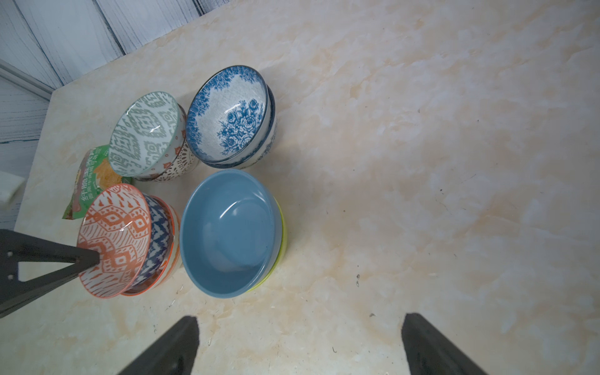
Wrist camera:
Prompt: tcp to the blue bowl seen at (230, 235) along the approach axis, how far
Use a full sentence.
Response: Depth-wise, along the approach, the blue bowl seen at (230, 235) lies in front of the fingers by 13.6 cm.

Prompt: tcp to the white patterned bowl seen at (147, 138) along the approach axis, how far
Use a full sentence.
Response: Depth-wise, along the approach, the white patterned bowl seen at (147, 138) lies in front of the fingers by 24.4 cm.

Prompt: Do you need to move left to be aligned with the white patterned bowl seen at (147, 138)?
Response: yes

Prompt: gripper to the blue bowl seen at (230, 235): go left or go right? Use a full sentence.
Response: The blue bowl seen at (230, 235) is positioned to the gripper's left.

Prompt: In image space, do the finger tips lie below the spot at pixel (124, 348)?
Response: No.

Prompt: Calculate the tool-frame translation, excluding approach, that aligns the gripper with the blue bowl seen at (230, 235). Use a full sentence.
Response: The sideways and vertical offset from the gripper's axis to the blue bowl seen at (230, 235) is 8.0 cm to the left and 6.2 cm down.

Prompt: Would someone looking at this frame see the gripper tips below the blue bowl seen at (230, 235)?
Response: Yes.

